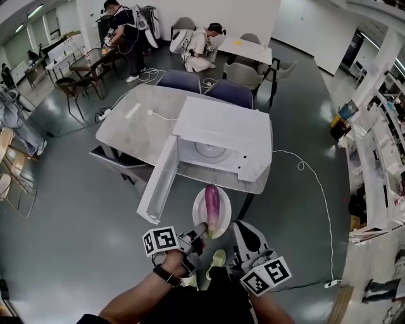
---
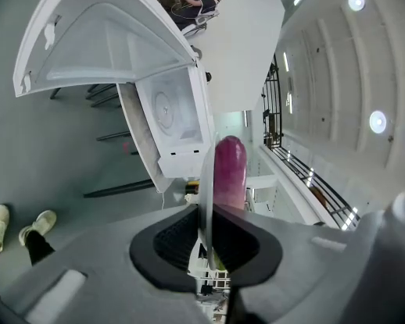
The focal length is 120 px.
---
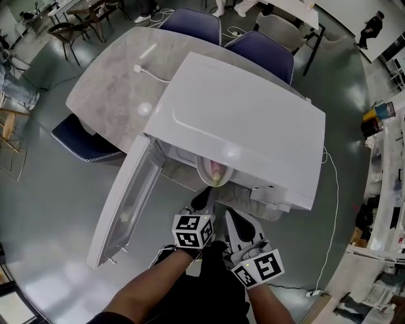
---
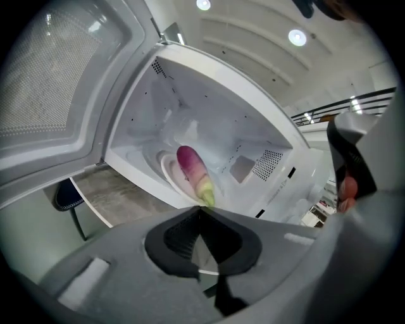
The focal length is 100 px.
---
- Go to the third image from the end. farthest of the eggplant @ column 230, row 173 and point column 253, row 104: point column 253, row 104
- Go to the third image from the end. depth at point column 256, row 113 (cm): 419.0
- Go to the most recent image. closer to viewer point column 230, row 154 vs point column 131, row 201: point column 131, row 201
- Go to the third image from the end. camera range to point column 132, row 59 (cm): 17.4
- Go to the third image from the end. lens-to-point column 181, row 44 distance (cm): 17.0
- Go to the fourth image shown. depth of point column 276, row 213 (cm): 14.7
